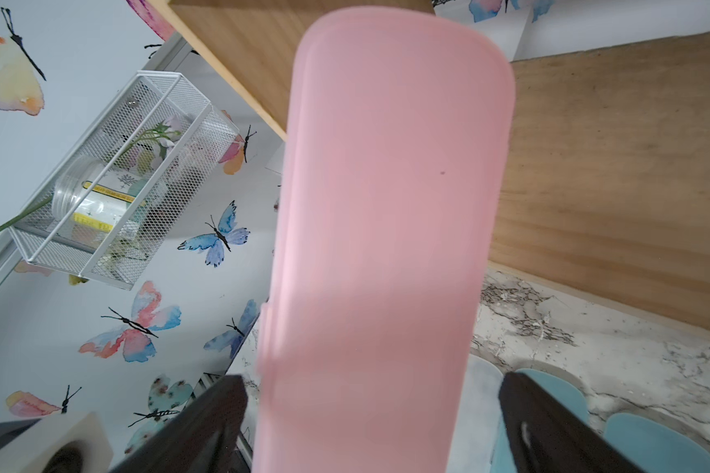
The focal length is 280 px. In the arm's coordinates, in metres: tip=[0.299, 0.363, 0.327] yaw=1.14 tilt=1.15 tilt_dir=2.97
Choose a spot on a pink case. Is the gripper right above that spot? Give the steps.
Pink case: at (402, 105)
Spot straight below the gripper: (454, 417)
Error right in the picture ~ 0.040 m (measured in the arm's xy plane; from this camera angle, the point appears left of the landing spot)
Error up in the picture ~ 0.058 m
Picture right, in the arm's axes = (cos(yaw), sin(yaw)) = (cos(1.14), sin(1.14)) = (0.418, 0.909)
Picture up, in the arm's axes = (-sin(yaw), cos(yaw)) = (-0.909, 0.418)
Move = error right * picture right + error up * picture up = 0.040 * (0.418, 0.909) + 0.058 * (-0.909, 0.418) = (-0.036, 0.061) m
Target = tip + move = (0.299, 0.363) + (-0.036, 0.061) = (0.263, 0.424) m
Distance to move = sqrt((-0.036)**2 + 0.061**2) = 0.071 m
Lined up (within 0.02 m)? 0.071 >= 0.02, so no
